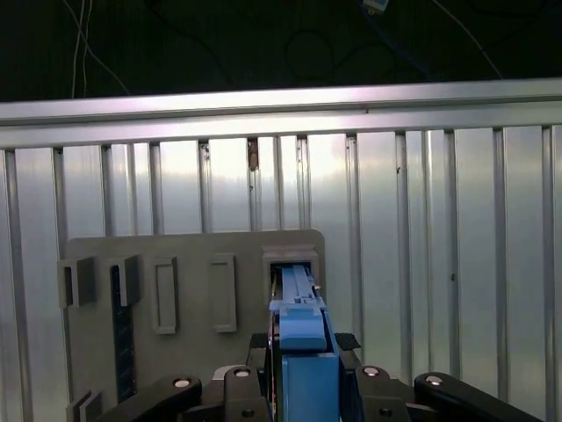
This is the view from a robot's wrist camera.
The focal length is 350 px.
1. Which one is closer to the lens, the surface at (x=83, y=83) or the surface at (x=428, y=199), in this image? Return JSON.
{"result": "surface at (x=428, y=199)"}
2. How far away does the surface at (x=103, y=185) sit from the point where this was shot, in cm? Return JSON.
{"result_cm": 28.2}
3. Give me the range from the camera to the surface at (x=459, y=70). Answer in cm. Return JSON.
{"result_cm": 102.6}
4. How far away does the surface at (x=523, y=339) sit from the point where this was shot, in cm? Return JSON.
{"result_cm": 28.2}
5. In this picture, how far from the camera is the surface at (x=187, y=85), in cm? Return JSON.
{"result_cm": 104.4}
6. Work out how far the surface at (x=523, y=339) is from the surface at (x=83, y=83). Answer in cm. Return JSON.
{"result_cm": 121.5}
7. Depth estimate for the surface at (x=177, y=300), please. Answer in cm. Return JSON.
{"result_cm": 27.2}
